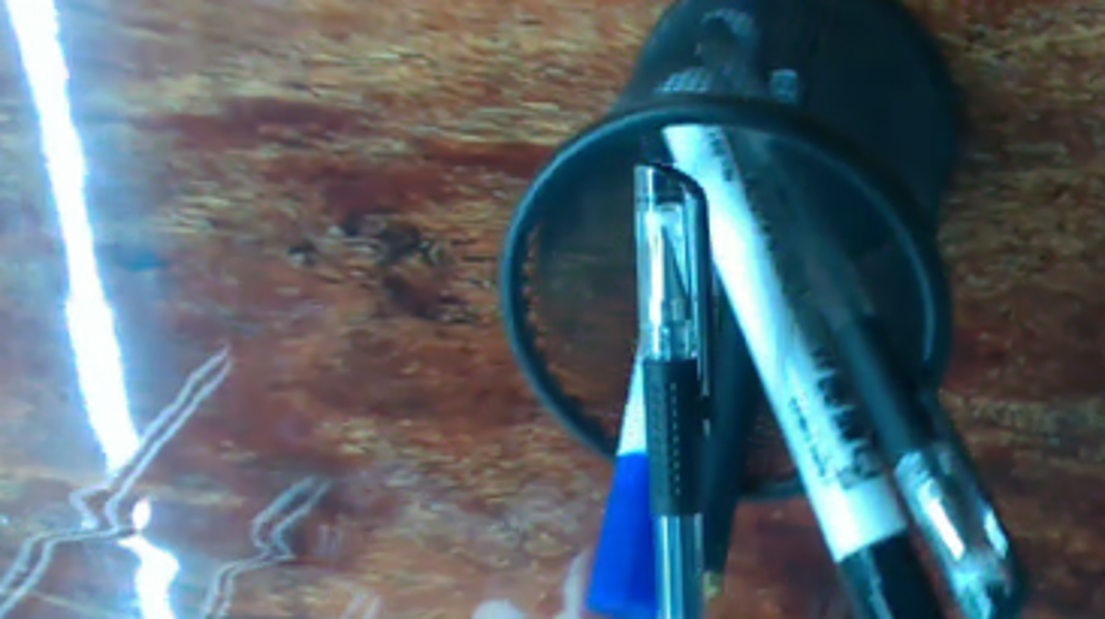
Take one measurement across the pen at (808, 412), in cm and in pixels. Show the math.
Actual span ≈ 1.5 cm
Opposite edges: (780, 424), (847, 396)
Apparent span = √((847 - 780)² + (424 - 396)²) = 73 px
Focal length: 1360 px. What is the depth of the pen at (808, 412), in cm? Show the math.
Distance = focal length × actual span / apparent span = 1360 × 1.5 / 73 = 27.9 cm
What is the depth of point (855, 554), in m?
0.261
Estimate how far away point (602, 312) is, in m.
0.389
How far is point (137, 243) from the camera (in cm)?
41.3
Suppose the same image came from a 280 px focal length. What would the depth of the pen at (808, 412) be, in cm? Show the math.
Distance = focal length × actual span / apparent span = 280 × 1.5 / 73 = 5.8 cm
